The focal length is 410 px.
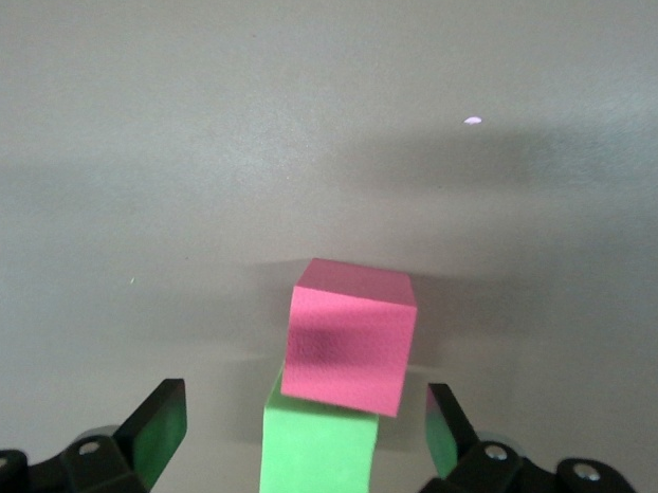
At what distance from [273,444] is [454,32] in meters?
0.24

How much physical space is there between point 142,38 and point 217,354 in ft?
0.66

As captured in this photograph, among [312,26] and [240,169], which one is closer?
[312,26]

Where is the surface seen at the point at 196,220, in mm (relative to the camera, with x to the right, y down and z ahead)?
(-83, -16, 257)

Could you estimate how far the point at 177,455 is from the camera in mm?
299

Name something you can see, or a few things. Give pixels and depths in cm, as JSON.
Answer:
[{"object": "bright green cube", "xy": [316, 451], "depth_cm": 21.5}, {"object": "reddish pink cube", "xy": [351, 333], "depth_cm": 19.9}]

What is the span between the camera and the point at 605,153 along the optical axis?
0.22 meters

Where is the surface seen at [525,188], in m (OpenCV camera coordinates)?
(0.111, -0.032, 0.229)

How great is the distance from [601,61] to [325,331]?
20.0 cm

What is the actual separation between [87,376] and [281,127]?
8.86 inches

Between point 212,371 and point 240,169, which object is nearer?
point 240,169

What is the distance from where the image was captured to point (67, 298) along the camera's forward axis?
0.920 ft

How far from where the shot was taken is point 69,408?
0.30m

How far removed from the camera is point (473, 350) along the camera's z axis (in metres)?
0.25

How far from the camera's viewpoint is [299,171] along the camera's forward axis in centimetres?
24.3

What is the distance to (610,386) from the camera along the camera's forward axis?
24.8cm

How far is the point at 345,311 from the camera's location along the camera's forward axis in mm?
197
